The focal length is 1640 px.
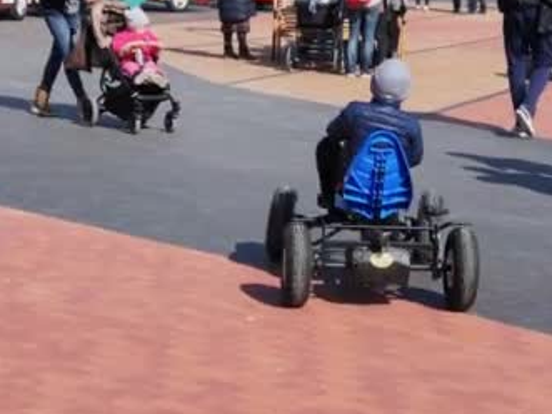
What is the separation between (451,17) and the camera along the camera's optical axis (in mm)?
33219

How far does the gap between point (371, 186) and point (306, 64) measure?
12.2 metres

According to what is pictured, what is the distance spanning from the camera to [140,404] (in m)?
5.95

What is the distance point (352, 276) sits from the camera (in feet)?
25.1

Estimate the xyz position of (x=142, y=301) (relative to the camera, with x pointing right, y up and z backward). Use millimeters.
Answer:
(-617, -436, -7613)

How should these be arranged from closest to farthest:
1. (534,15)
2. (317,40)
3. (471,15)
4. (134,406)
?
(134,406) < (534,15) < (317,40) < (471,15)

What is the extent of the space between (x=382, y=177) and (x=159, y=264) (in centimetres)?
136

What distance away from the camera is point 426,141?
13.9m

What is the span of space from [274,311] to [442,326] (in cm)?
78

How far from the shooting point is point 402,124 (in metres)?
7.82

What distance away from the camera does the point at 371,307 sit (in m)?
7.85

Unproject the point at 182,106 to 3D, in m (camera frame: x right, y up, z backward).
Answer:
(-0.87, 0.94, -15.35)

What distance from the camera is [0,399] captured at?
590cm

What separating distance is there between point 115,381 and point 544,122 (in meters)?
9.99

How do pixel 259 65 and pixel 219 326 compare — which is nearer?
pixel 219 326

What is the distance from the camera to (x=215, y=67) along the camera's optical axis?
19.3m

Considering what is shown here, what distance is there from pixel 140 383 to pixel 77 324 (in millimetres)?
925

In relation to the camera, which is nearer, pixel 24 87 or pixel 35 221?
pixel 35 221

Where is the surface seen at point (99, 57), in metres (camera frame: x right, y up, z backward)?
(-1.44, 1.22, -13.41)

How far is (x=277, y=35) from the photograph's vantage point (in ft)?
66.4

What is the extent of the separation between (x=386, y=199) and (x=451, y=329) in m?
0.73

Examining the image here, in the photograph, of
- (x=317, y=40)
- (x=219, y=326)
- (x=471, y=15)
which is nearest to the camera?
(x=219, y=326)

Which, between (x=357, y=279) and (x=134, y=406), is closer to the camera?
(x=134, y=406)
